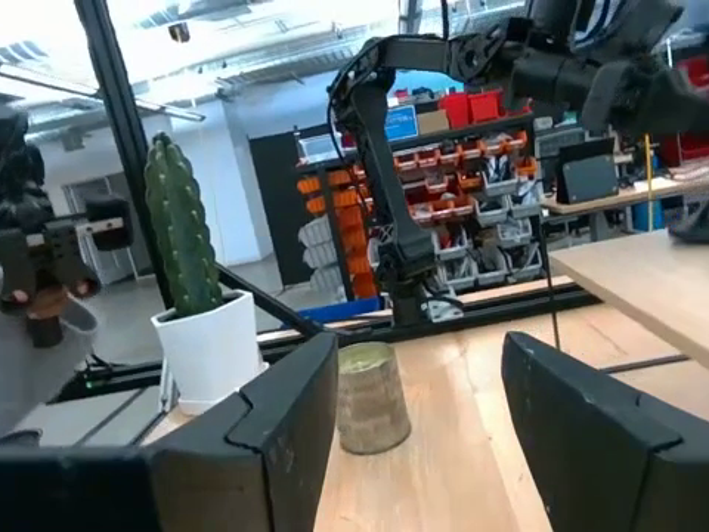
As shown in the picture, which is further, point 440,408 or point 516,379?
point 440,408

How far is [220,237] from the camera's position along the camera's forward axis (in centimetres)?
538.1

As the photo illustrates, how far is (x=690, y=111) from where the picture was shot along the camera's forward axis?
1.275 ft

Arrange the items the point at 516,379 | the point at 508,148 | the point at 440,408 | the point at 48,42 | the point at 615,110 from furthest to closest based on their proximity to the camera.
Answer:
1. the point at 48,42
2. the point at 508,148
3. the point at 440,408
4. the point at 615,110
5. the point at 516,379

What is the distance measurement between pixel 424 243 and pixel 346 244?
2.130m

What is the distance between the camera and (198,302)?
654mm

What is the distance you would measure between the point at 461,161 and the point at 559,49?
1944 millimetres

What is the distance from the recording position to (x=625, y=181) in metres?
2.324

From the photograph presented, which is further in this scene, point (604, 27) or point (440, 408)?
point (440, 408)

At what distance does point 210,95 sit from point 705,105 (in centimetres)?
538.1

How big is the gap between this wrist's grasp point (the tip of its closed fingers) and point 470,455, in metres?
0.369

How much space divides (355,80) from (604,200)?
73.12 inches

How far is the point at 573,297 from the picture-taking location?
2.403ft

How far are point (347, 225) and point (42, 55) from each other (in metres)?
3.151

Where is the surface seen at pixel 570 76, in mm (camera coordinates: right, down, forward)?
(204, -179, 441)

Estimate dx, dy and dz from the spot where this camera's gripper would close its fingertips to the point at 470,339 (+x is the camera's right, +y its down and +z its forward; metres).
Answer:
(0.159, 0.090, 0.598)

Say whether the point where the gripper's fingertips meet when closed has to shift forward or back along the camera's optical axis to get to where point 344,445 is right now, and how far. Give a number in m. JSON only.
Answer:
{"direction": "forward", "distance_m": 0.384}

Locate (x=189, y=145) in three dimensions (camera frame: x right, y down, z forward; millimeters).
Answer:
(-1781, -1305, 5245)

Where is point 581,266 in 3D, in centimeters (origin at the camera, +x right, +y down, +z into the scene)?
(20.6, 0.1, 42.5)

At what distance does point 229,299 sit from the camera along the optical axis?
70.6 cm

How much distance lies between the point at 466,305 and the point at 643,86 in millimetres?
457

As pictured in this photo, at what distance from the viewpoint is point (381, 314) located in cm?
87.9

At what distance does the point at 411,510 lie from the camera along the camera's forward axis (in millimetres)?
381

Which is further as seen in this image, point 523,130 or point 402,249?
point 523,130

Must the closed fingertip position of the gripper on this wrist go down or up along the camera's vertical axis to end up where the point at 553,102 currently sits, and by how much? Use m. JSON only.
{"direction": "up", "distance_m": 0.181}

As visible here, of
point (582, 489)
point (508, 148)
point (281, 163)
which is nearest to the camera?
point (582, 489)

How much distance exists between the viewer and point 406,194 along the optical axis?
2449 mm
